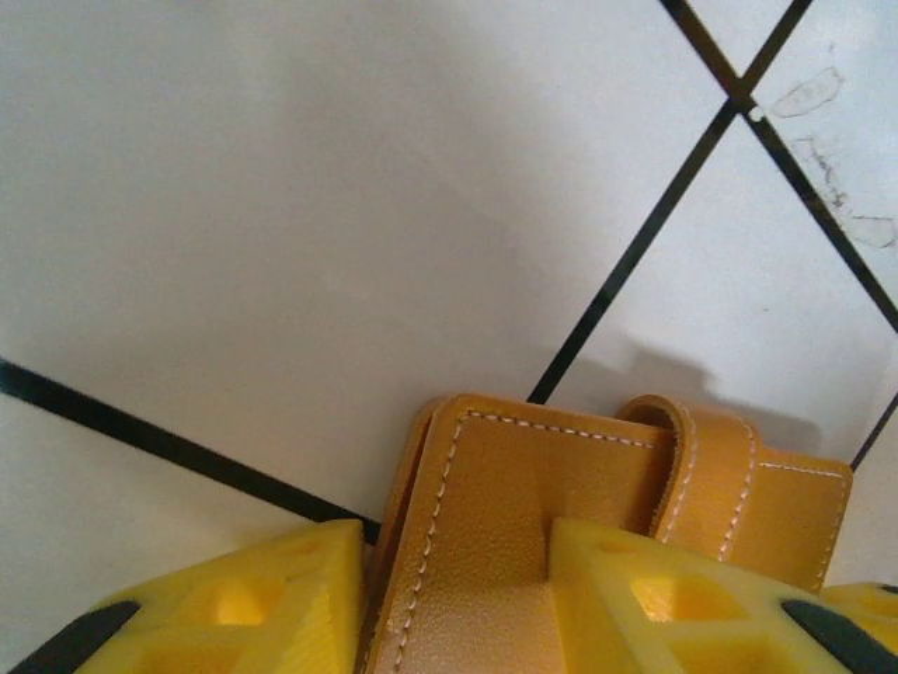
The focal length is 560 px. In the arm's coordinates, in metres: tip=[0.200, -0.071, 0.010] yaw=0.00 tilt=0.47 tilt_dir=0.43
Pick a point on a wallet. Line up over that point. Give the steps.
Wallet: pixel (519, 492)
Going straight down, the gripper lands at: (454, 542)
Error right in the image: about 0.007 m
Error up in the image: about 0.011 m
Image right, in the arm's axes = (cos(yaw), sin(yaw)) = (cos(0.00), sin(0.00)) = (1.000, 0.000)
Image up, in the arm's axes = (-sin(yaw), cos(yaw)) = (0.000, 1.000)
Move = error right * image right + error up * image up = 0.007 * (1.000, 0.000) + 0.011 * (0.000, 1.000) = (0.007, 0.011) m
Target = tip + move = (0.200, -0.071) + (0.007, 0.011) = (0.207, -0.060) m
Length of the move = sqrt(0.007^2 + 0.011^2) = 0.013 m
Already lined up (within 0.02 m)? 0.013 < 0.02, so yes
